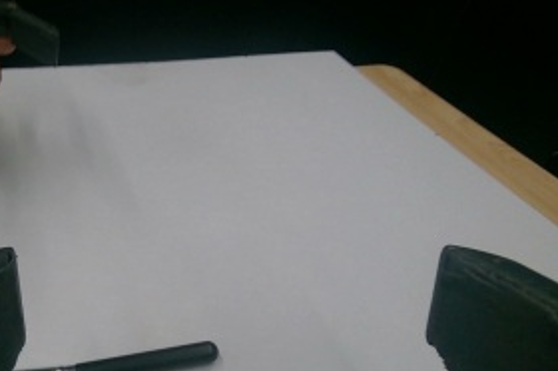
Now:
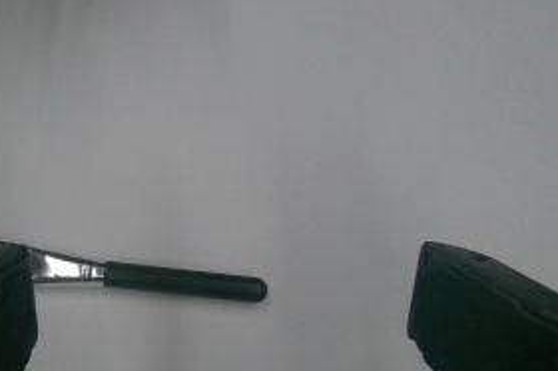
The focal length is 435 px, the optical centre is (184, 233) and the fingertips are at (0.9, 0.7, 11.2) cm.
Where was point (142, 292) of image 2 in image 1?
out of view
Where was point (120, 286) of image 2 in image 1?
out of view
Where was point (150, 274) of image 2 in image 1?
[114, 362]
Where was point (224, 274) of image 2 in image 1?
[177, 345]
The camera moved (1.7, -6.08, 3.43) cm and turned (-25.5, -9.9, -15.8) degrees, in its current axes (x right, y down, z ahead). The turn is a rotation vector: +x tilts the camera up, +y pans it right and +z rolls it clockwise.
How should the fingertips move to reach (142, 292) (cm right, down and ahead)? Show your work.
In image 1: out of view, so can't triangulate
Depth ≈ 20.3 cm
Right of the camera = (x - centre x) × depth / focal length = (142 - 184) × 20.3 / 435 = -2.0 cm
Down from the camera = (y - centre y) × depth / focal length = (292 - 233) × 20.3 / 435 = 2.8 cm
From the fingertips = (right, down, depth) - fingertips = (-2.0, 2.8, 20.3) - (0.9, 0.7, 11.2) = (-2.9, 2.1, 9.1) cm
Is that point where the fingertips would close? no
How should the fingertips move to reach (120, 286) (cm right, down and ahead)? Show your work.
In image 1: out of view, so can't triangulate
Depth ≈ 19.5 cm
Right of the camera = (x - centre x) × depth / focal length = (120 - 184) × 19.5 / 435 = -2.9 cm
Down from the camera = (y - centre y) × depth / focal length = (286 - 233) × 19.5 / 435 = 2.4 cm
From the fingertips = (right, down, depth) - fingertips = (-2.9, 2.4, 19.5) - (0.9, 0.7, 11.2) = (-3.8, 1.7, 8.3) cm
Is that point where the fingertips would close? no
